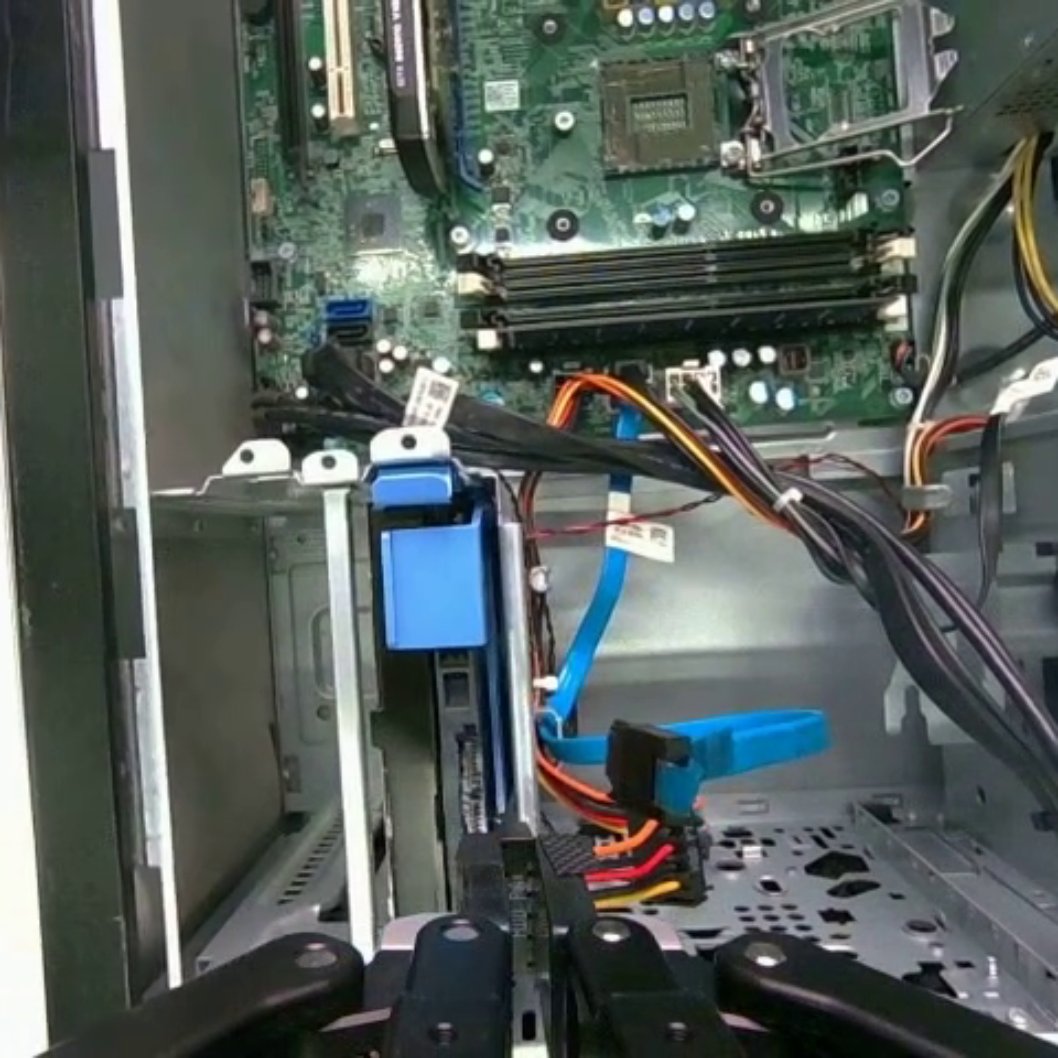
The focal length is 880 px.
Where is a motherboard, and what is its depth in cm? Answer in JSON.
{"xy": [505, 192], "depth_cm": 32.8}
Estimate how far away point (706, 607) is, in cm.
34.0
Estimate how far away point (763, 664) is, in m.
0.337
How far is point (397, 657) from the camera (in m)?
0.194
